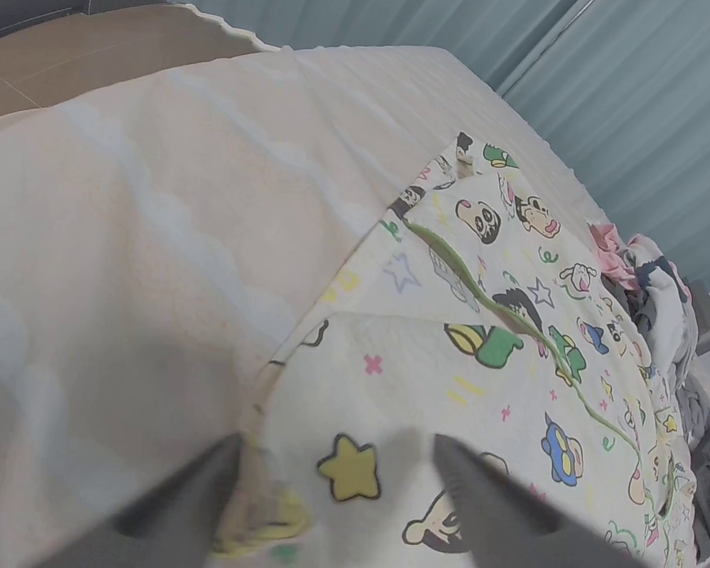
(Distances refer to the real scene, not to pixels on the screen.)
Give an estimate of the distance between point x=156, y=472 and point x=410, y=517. 7.7 cm
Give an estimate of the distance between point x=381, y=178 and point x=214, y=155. 10.8 cm
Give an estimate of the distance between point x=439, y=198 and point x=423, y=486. 18.1 cm
